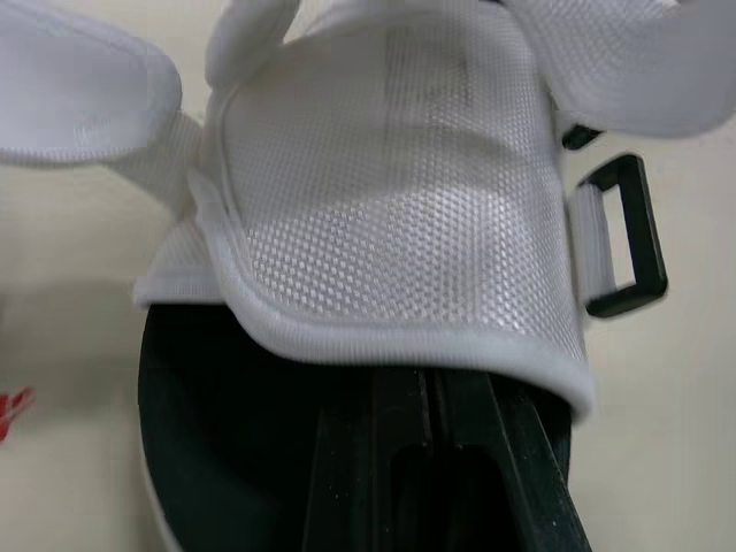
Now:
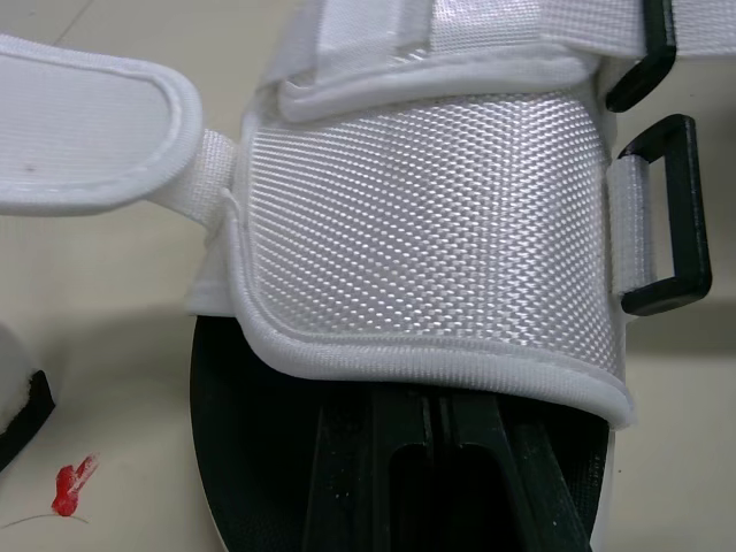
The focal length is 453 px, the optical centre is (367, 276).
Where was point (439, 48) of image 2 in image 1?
moved
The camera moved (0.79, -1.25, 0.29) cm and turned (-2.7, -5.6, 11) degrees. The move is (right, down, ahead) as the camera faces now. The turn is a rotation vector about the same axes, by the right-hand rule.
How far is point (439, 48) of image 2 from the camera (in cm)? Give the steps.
Same point in image 1: it moved, so can't triangulate
Depth ≈ 7.6 cm
